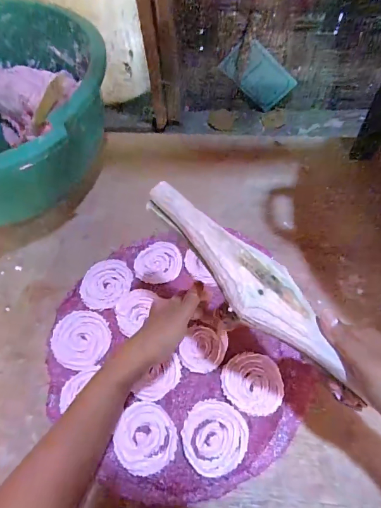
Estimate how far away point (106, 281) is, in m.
0.538
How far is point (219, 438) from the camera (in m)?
0.423
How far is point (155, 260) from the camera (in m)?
0.556
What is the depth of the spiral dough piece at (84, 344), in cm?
49.7
